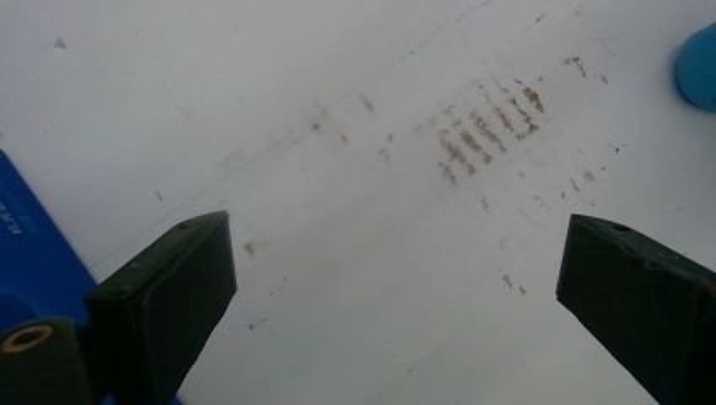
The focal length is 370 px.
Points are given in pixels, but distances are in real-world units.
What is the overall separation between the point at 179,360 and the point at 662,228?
0.252 metres

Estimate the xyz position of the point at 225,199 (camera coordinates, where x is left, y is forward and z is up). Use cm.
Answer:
(7.3, 20.2, 0.2)

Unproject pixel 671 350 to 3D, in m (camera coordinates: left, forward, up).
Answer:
(-0.054, 0.063, -0.026)

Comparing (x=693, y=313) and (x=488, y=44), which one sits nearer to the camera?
(x=693, y=313)

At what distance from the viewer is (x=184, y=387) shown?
19.7 cm

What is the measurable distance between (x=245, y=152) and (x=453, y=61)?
0.421 ft

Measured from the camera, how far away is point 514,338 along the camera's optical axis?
204mm

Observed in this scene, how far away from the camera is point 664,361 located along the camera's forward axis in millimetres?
64

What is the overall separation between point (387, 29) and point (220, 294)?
178 millimetres

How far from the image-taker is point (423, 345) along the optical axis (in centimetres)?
20.2

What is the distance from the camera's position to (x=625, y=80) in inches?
8.33

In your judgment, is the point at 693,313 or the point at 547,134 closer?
the point at 693,313

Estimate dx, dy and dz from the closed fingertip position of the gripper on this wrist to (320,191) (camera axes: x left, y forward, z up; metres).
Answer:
(0.031, 0.090, 0.014)

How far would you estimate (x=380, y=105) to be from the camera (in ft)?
0.677

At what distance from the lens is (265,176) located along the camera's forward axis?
0.666 ft

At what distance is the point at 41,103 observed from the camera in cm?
20.1

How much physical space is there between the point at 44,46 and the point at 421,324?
0.853 feet

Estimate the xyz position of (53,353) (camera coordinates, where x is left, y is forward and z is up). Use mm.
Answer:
(44, 53, -22)

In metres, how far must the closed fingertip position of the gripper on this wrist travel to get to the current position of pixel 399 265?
0.094

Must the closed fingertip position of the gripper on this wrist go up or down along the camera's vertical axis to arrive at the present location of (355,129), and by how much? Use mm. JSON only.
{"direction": "up", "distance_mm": 49}

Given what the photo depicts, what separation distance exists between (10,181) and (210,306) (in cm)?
18.6

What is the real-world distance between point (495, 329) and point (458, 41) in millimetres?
165

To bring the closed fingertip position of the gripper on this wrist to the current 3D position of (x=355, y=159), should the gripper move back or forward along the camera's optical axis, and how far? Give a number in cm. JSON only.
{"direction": "forward", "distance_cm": 9.1}

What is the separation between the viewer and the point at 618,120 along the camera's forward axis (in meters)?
0.210
